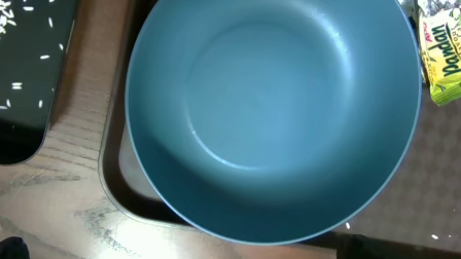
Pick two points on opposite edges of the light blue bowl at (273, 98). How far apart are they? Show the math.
Real span ≈ 20.0 cm
Edge pixels: (127, 97), (419, 97)
Apparent span = 419 - 127 = 292 px
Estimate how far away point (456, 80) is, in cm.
26.2
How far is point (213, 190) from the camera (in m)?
0.27
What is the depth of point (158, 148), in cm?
24.7
